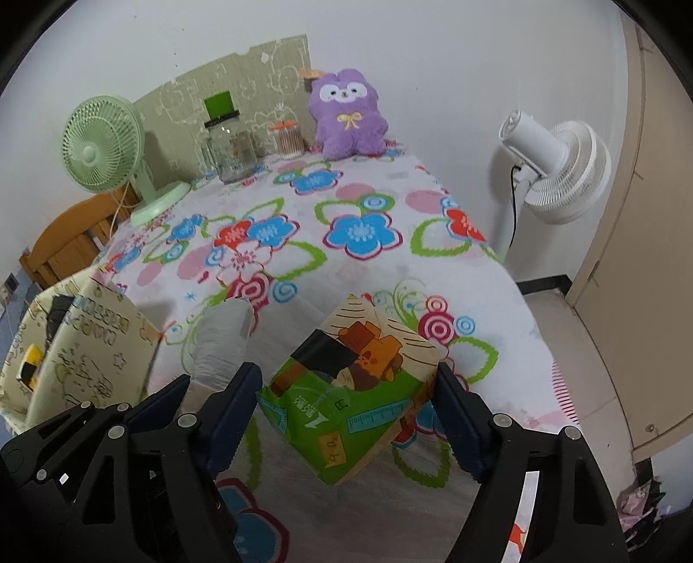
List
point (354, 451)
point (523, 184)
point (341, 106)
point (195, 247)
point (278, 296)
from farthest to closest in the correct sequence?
point (523, 184) → point (341, 106) → point (195, 247) → point (278, 296) → point (354, 451)

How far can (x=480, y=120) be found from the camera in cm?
50.0

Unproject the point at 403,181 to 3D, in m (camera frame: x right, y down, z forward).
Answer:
(0.084, -0.165, 0.349)

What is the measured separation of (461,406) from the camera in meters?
0.080

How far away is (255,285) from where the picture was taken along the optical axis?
0.241 metres

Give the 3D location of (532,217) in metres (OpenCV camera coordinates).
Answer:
(0.657, -0.278, 0.736)

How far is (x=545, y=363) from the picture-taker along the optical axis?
14.5 centimetres

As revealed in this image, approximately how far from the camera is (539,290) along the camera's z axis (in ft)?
3.360

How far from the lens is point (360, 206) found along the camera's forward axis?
0.309m

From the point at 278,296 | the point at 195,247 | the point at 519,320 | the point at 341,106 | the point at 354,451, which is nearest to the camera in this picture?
the point at 354,451

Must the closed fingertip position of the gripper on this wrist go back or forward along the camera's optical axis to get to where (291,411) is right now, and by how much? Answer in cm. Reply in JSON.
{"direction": "back", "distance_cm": 3.0}

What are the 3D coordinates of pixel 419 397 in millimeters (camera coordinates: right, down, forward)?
(30, 40, 99)

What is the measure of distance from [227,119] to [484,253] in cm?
46.8

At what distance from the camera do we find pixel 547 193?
426 mm

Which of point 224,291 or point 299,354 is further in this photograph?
point 224,291

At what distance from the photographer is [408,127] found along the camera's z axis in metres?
0.528

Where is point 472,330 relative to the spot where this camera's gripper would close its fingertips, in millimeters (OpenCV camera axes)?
(91, -12, 47)

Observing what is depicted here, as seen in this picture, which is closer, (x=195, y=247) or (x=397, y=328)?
(x=397, y=328)

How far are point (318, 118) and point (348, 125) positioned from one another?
6.8cm

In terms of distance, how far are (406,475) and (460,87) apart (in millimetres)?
717

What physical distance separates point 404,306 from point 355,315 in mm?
89

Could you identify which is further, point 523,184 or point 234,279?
point 523,184

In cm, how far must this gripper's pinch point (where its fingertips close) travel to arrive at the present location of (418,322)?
8.1

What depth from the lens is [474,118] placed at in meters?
0.497

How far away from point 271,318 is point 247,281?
0.060 m

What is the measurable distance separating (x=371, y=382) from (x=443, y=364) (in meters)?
0.032

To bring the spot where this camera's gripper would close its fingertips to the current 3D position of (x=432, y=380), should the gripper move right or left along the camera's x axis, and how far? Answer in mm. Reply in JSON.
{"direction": "right", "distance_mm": 35}
